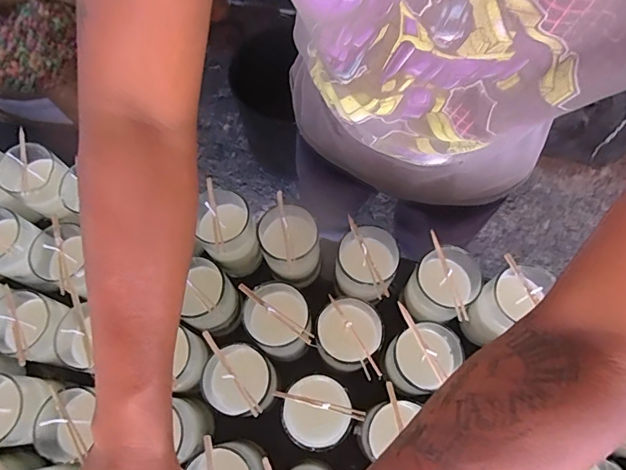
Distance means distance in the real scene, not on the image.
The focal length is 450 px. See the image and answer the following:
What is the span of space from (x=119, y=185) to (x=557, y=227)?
1346mm

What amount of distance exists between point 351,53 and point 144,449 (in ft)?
1.024

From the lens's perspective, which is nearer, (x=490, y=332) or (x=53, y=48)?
(x=490, y=332)

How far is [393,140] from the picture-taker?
1.387 ft

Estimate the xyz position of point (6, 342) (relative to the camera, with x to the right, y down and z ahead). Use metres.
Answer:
(-0.324, 0.113, 0.472)

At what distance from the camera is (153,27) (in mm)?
255

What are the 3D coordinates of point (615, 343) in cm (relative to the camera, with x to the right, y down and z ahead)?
(14.9, 5.3, 22.3)

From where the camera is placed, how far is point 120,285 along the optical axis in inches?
11.69

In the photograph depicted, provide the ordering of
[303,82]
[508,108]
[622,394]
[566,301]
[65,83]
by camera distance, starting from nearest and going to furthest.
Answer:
[622,394]
[566,301]
[508,108]
[303,82]
[65,83]

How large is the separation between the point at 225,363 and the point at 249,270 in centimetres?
17.2

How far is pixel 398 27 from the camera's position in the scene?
31.5 cm

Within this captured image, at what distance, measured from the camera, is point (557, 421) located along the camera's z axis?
0.229 meters

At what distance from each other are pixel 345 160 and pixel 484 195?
0.619 ft

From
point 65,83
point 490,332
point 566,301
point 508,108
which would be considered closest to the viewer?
point 566,301

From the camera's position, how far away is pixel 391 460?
27.6 centimetres

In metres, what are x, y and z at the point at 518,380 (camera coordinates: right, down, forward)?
(0.113, 0.080, 0.249)

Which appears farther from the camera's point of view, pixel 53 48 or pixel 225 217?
pixel 53 48

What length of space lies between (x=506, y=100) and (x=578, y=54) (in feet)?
0.194

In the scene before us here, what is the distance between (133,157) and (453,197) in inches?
16.98

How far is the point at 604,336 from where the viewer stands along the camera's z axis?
0.228 m

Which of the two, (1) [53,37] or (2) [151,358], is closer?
(2) [151,358]

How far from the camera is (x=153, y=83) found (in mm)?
277

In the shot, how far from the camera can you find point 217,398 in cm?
45.0
